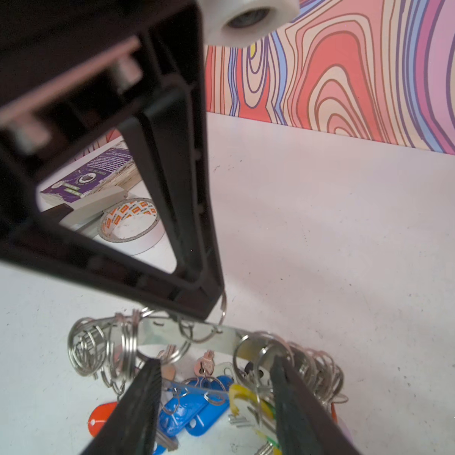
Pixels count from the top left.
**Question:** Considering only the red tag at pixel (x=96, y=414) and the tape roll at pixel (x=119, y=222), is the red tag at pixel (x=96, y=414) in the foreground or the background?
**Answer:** the foreground

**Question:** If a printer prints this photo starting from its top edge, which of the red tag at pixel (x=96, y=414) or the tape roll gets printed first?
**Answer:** the tape roll

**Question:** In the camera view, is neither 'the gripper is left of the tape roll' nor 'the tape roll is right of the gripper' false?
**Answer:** no

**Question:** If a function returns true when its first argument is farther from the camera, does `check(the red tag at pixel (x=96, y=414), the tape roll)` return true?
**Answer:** no

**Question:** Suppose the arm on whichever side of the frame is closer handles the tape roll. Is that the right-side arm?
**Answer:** no

